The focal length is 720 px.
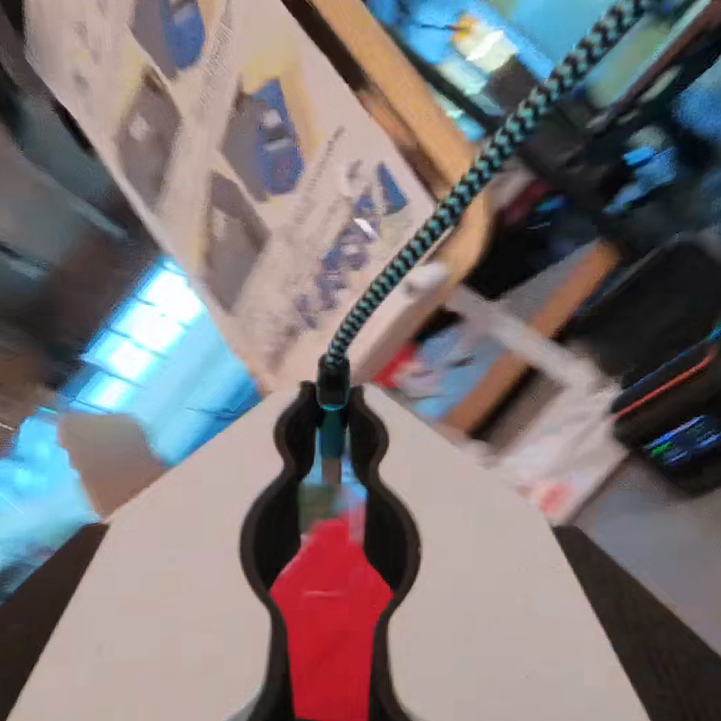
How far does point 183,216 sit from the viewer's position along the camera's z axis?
0.651 m

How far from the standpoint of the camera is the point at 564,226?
3.863 m

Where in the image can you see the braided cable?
[572, 57]

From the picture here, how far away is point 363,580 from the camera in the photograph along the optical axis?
358 millimetres

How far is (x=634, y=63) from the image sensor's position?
4.724 meters

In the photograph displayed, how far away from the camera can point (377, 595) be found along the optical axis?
0.360 meters

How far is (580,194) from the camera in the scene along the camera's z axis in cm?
88.1

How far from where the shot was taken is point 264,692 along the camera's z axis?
0.069m

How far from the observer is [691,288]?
1.115ft
